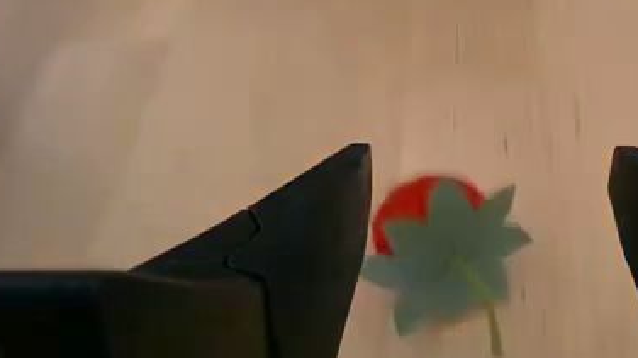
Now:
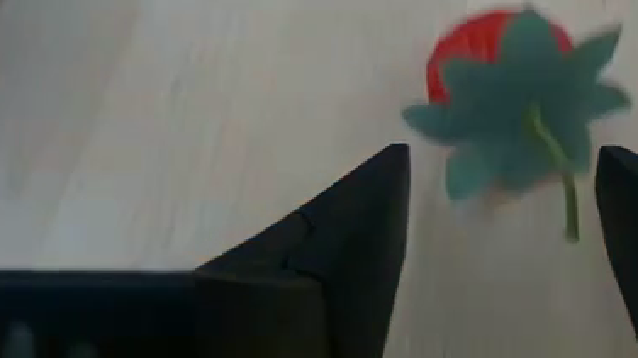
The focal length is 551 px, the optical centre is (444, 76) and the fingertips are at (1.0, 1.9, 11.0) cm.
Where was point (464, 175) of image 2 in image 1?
[409, 313]
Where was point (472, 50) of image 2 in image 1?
[407, 211]
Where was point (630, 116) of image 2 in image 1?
[534, 249]
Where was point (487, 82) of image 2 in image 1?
[422, 234]
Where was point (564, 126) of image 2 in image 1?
[483, 265]
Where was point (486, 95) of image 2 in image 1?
[421, 245]
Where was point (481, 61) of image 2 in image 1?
[415, 220]
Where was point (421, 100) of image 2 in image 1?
[369, 252]
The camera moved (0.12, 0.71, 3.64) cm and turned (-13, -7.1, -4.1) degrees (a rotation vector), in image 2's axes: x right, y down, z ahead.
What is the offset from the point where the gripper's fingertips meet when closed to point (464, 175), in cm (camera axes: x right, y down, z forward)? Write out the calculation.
Match in image 1: (409, 313)
Lens distortion: small
Corrected for the turn = (409, 313) rotated by (13, 7.1, 4.1) degrees = (466, 175)
Parallax in x = 466 - 464 = 2 px, too small to triangulate
Depth by eye ≈ 12.3 cm
Right of the camera = (x - centre x) * depth / focal length = (464 - 444) * 12.3 / 551 = 0.4 cm
Down from the camera = (y - centre y) * depth / focal length = (175 - 76) * 12.3 / 551 = 2.2 cm
Offset = (right, down, depth) - fingertips = (0.4, 2.2, 12.3) - (1.0, 1.9, 11.0) = (-0.6, 0.3, 1.3) cm
If I closed now, would that point be between the fingertips? maybe
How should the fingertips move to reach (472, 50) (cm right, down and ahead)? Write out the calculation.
Match in image 1: (407, 211)
Lens distortion: small
Corrected for the turn = (407, 211) rotated by (13, 7.1, 4.1) degrees = (471, 83)
Parallax in y = 83 - 50 = 33 px
Pixels from centre = 83 - 76 = 7 px
Depth = (focal length * move down - pixels from centre * move ahead) / parallax = (551 * 0.71 - 7 * 3.64) / 33 = (391.21 - 25.48) / 33 = 365.73 / 33 = 11.1 cm
Right of the camera = (x - centre x) * depth / focal length = (472 - 444) * 11.1 / 551 = 0.6 cm
Down from the camera = (y - centre y) * depth / focal length = (50 - 76) * 11.1 / 551 = -0.5 cm
Offset = (right, down, depth) - fingertips = (0.6, -0.5, 11.1) - (1.0, 1.9, 11.0) = (-0.4, -2.4, 0.1) cm
If I closed now, would that point be between the fingertips? no
